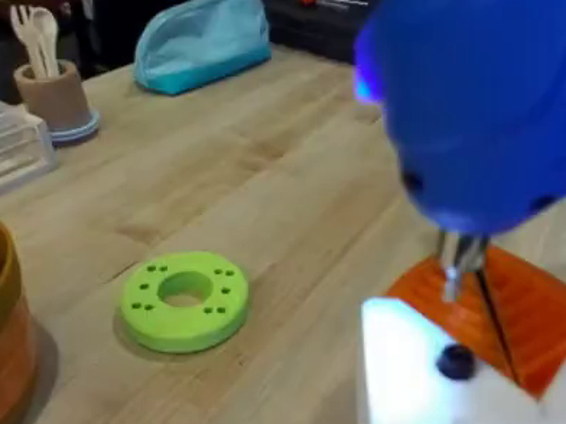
- distance camera to the green disc at pixel (175, 328): 0.345 m
- width across the green disc at pixel (175, 328): 0.084 m
